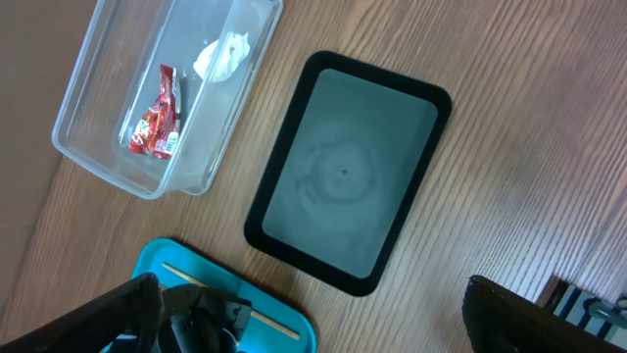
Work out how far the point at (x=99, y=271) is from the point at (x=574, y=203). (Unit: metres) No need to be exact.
Approx. 0.70 m.
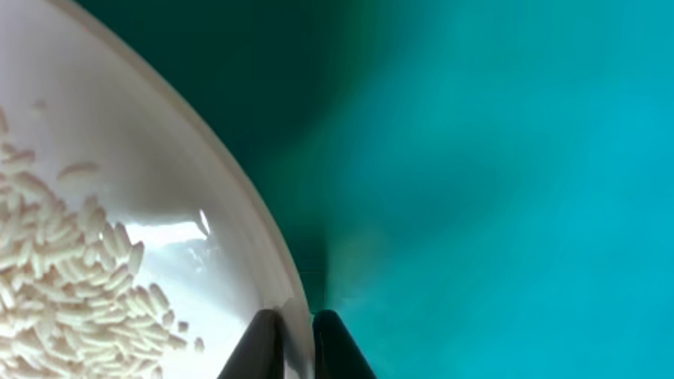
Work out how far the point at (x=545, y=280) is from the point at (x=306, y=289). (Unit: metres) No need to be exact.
Approx. 0.05 m.
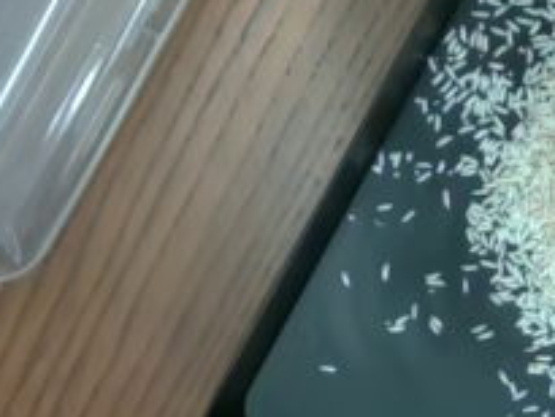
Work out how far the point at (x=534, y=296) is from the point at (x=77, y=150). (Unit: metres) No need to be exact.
Approx. 0.18 m.
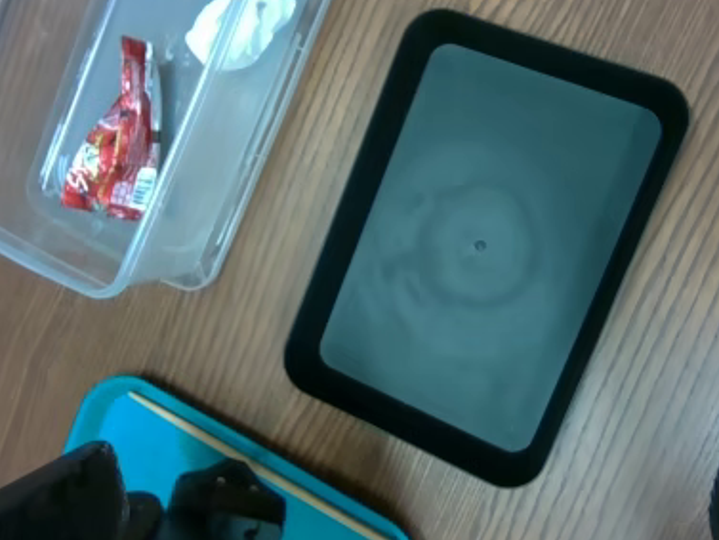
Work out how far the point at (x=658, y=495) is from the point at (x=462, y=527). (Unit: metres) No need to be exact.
Approx. 0.14 m.
